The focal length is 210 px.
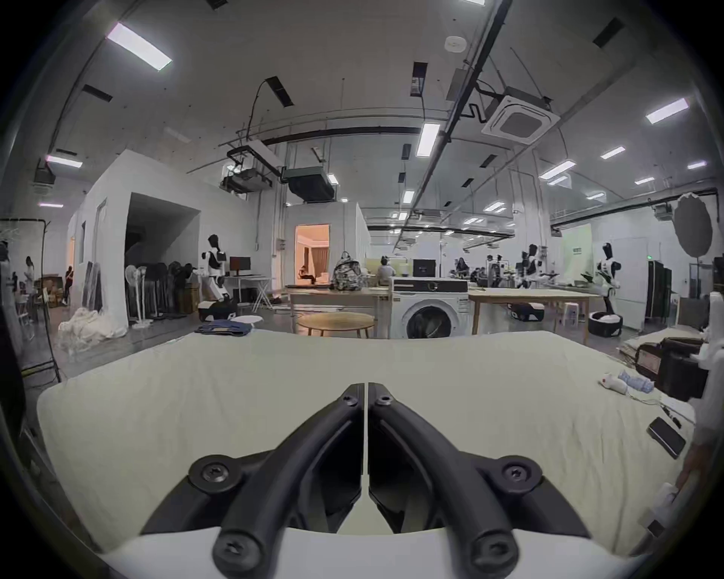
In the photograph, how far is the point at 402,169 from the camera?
785.1 cm

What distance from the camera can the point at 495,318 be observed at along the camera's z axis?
4273 millimetres

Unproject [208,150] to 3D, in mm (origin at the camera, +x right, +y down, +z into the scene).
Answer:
(-4644, -4209, 4490)

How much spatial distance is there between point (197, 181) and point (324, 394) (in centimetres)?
555.3

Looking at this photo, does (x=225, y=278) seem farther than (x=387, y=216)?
No

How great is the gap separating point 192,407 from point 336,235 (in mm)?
6474

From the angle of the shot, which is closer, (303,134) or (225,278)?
(303,134)

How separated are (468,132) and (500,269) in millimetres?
4353

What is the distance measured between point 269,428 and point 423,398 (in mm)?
390

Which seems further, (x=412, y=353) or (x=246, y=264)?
(x=246, y=264)

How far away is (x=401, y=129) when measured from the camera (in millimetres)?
3393

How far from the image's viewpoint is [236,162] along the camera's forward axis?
13.537ft

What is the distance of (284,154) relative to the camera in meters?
5.296

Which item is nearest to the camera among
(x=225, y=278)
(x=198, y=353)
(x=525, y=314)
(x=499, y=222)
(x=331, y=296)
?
(x=198, y=353)

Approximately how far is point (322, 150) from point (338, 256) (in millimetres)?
3884

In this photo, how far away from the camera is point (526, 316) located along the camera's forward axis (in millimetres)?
3432

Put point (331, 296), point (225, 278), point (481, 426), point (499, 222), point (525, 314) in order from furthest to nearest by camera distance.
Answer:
point (499, 222) → point (225, 278) → point (525, 314) → point (331, 296) → point (481, 426)

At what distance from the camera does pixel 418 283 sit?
1.525 meters

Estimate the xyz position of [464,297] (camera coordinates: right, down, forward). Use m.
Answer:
(0.771, 0.054, 1.503)

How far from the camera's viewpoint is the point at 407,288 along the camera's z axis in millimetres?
1534

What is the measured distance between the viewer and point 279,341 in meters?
0.932

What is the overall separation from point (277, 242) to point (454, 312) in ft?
19.297

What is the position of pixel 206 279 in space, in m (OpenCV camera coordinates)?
(-2.835, -0.192, 3.261)
